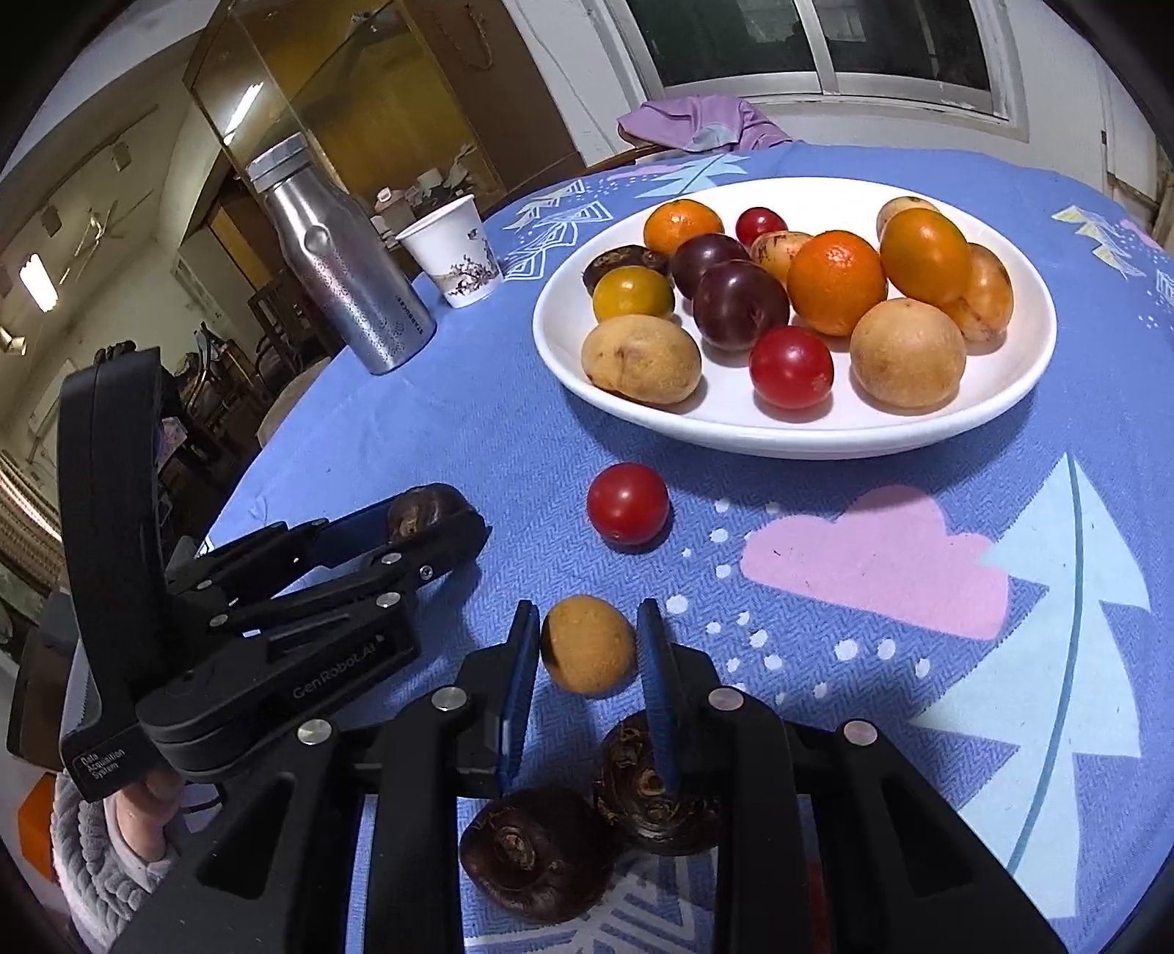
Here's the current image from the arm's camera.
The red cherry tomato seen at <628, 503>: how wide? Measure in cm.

2.8

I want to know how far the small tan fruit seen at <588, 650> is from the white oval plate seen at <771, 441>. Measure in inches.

2.9

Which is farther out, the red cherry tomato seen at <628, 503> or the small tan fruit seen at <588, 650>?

red cherry tomato

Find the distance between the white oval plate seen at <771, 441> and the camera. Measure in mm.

112

